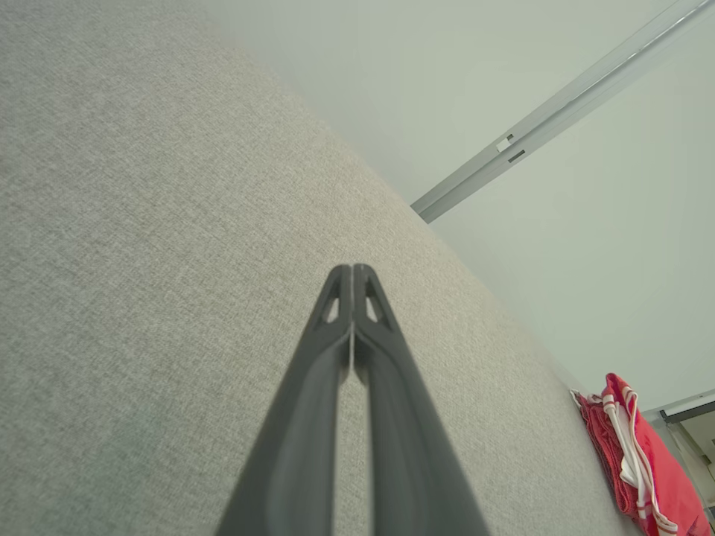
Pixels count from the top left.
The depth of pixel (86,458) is 4.6 in.
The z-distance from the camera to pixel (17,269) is 4.9 in.
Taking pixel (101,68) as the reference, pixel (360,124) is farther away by 18.3 in.
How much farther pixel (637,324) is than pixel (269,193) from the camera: 25.0 in.
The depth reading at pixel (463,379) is 12.1 in.
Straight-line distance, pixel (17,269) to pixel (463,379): 11.6 in.
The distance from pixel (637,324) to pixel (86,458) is 42.6 in.
